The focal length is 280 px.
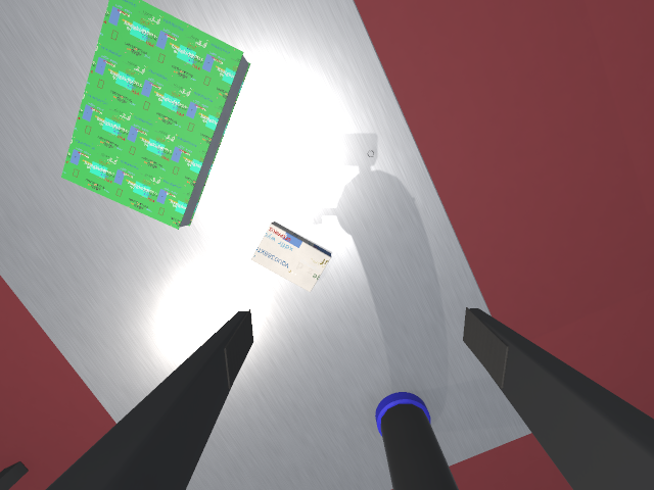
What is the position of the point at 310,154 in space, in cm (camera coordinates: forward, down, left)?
(40.1, -12.9, 2.4)

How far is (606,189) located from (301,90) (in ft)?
4.34

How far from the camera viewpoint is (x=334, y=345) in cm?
46.1

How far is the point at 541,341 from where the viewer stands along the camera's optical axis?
122.2cm

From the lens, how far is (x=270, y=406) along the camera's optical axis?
485 millimetres

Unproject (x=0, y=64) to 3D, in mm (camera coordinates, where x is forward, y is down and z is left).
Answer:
(380, -244, 441)

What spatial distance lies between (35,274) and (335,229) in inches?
18.65

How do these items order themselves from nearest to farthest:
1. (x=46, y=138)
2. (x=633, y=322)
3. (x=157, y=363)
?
(x=46, y=138)
(x=157, y=363)
(x=633, y=322)

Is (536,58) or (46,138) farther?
(536,58)

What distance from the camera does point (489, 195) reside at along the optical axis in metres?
1.10

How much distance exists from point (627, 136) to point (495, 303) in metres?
0.79

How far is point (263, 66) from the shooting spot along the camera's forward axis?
0.38m

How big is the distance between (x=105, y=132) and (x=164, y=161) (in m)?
0.08

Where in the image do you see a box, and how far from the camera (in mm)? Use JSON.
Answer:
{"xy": [291, 256], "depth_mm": 403}

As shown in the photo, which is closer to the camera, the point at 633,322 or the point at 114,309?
the point at 114,309

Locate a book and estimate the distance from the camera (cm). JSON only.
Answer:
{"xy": [153, 111], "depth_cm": 36.0}

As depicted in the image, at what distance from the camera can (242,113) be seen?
15.38 inches

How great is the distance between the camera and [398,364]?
467mm

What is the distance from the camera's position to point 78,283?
0.44 m
